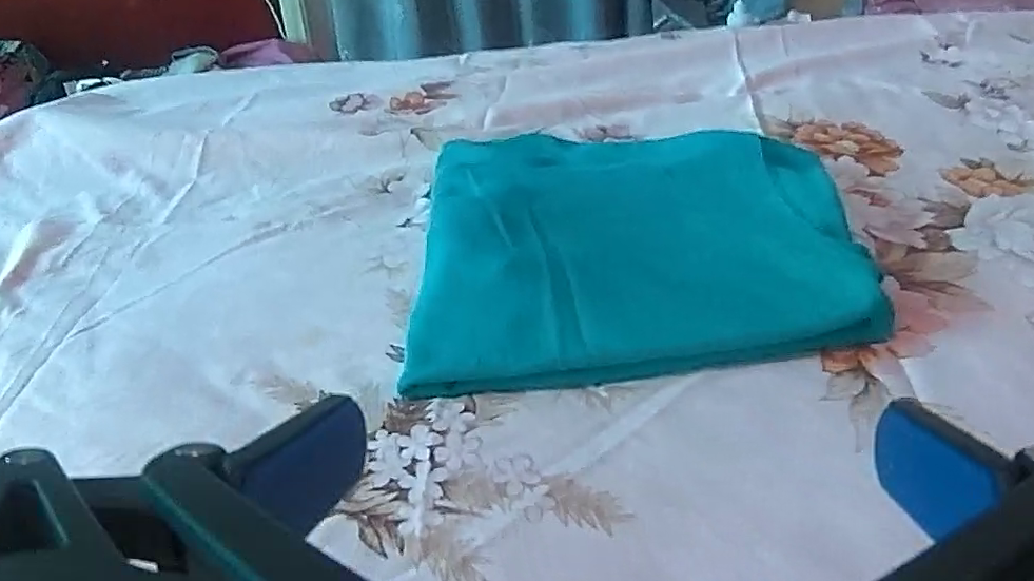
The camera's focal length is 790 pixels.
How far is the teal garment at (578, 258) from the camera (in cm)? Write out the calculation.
Actual span ~ 24.6 cm
Opposite edges: (425, 270), (853, 239)
Span in the image = sqrt((853 - 425)**2 + (270 - 239)**2) = 429 px
Depth = focal length * actual span / span in the image = 790 * 24.6 / 429 = 45.3 cm
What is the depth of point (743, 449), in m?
0.344
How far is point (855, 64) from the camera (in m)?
0.765
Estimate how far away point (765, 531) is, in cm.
30.2
